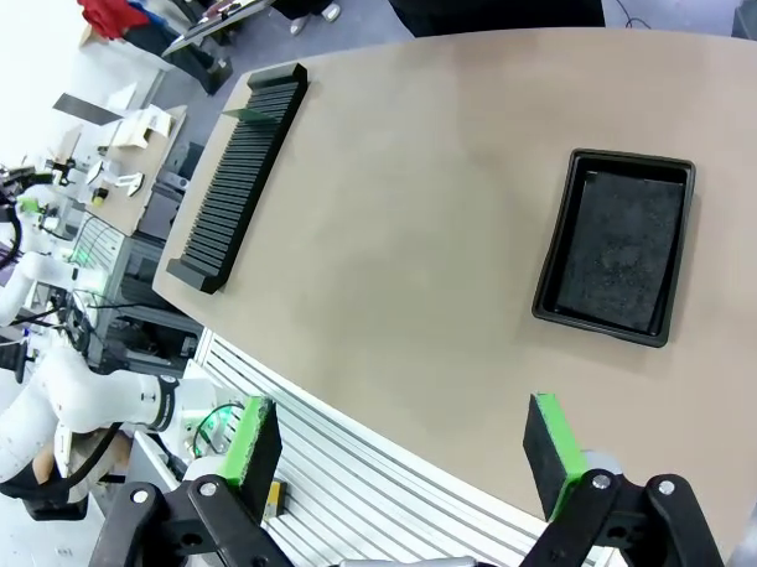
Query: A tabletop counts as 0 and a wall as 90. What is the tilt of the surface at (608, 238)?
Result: approx. 1°
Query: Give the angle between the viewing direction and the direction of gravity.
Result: approx. 40°
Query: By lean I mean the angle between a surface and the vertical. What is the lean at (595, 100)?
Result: approx. 90°
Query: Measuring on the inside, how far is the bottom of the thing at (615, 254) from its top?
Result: approx. 2 cm
